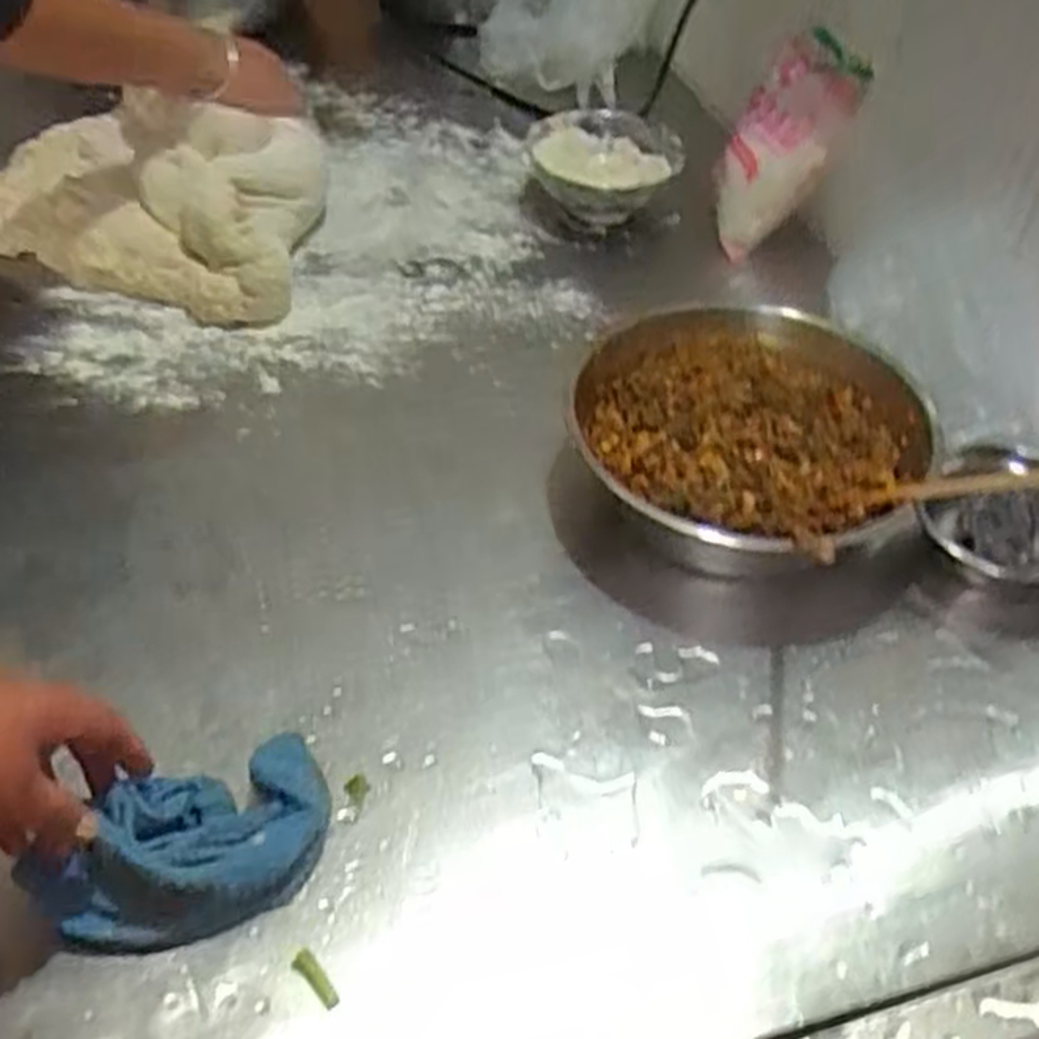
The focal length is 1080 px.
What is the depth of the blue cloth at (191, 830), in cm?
56.8
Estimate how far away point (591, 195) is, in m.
0.99
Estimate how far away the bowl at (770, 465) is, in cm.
75.4
